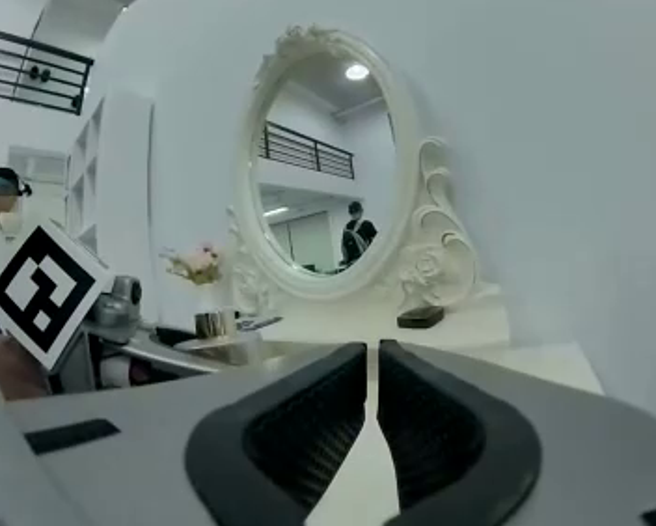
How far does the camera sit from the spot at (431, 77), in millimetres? 491 mm.
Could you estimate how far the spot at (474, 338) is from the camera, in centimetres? 37.6 cm.
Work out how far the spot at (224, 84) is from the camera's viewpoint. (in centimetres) 87.4 cm.
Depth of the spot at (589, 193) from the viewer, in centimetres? 36.8 cm.
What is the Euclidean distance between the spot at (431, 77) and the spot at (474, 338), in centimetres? 52.4 cm.
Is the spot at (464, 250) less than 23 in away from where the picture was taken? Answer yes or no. Yes.
